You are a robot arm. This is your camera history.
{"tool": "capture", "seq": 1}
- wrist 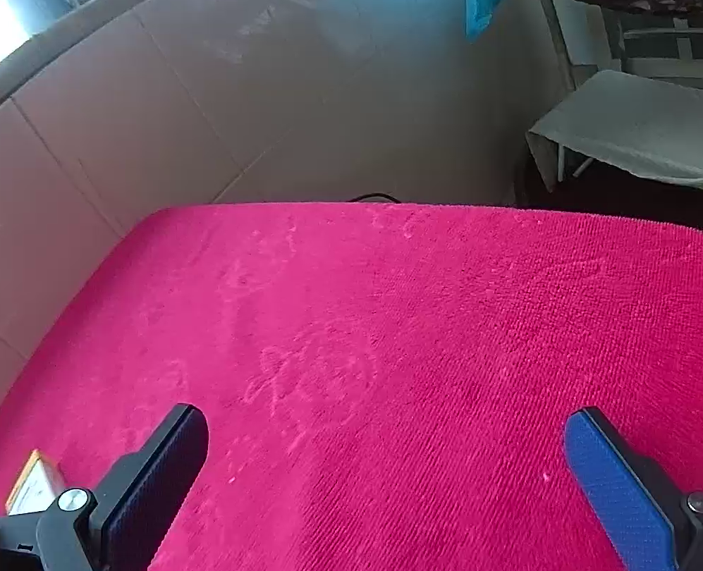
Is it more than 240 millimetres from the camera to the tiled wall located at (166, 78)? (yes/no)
Yes
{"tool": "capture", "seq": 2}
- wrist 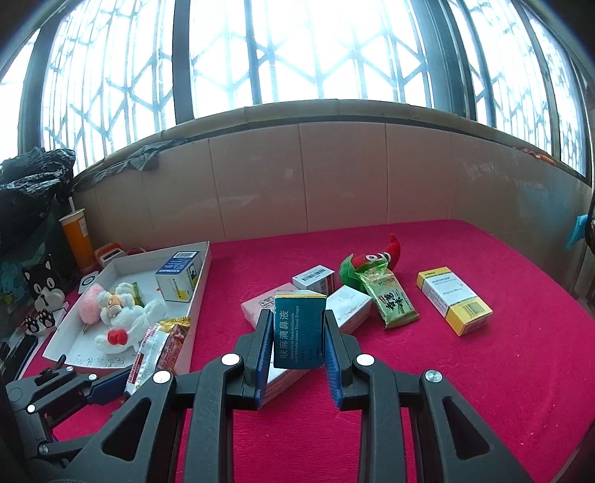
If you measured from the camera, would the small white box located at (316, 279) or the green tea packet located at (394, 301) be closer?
The green tea packet is closer to the camera.
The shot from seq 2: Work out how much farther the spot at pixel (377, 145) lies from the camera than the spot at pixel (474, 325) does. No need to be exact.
by 251 millimetres
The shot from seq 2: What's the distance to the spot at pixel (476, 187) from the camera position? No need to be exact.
Close to 484 millimetres.
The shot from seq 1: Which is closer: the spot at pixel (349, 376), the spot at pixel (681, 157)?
I'd say the spot at pixel (349, 376).
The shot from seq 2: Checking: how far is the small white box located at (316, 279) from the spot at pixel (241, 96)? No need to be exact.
Around 627 millimetres.
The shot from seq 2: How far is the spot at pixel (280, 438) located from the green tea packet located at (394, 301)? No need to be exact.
Somewhere around 196 millimetres.
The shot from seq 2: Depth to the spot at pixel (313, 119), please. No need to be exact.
It's roughly 458 millimetres from the lens.
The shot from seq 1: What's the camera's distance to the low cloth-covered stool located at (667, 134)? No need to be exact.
Somewhere near 681 millimetres.
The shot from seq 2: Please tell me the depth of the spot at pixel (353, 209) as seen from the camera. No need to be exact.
Around 515 millimetres.
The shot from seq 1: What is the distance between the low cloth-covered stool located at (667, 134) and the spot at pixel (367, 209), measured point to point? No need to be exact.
Close to 803 millimetres.
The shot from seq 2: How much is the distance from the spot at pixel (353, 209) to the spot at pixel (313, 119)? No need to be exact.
Around 233 millimetres.
